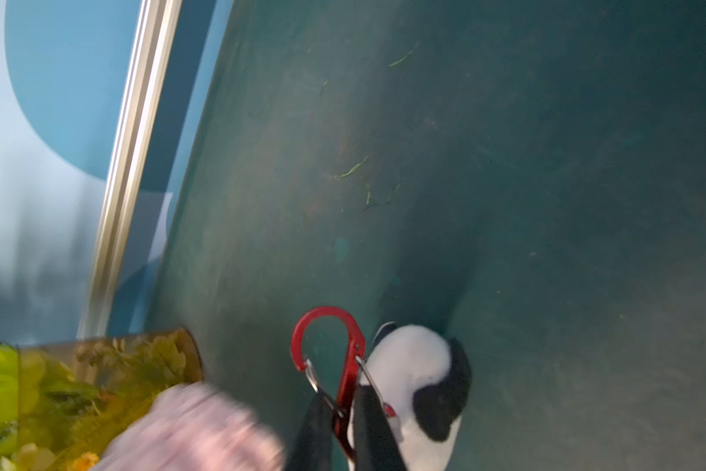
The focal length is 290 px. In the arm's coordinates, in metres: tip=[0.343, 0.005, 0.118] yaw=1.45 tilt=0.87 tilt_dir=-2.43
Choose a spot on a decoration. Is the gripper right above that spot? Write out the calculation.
Decoration: pixel (409, 374)
Spot straight below the gripper: (460, 345)
Gap right in the image ≈ -0.019 m
Gap up in the image ≈ -0.013 m
Image right, in the arm's axes = (cos(yaw), sin(yaw)) = (cos(1.45), sin(1.45)) = (0.121, 0.993)
Image up, in the arm's axes = (-sin(yaw), cos(yaw)) = (-0.993, 0.121)
Move = gap right · image right + gap up · image up = -0.019 · (0.121, 0.993) + (-0.013) · (-0.993, 0.121) = (0.011, -0.020) m
Target = tip + move = (0.343, 0.005) + (0.011, -0.020) = (0.354, -0.015) m
Length of the move = √(0.011² + (-0.020)²) = 0.023 m
Lined up (within 0.02 m)? 0.023 ≥ 0.02, so no
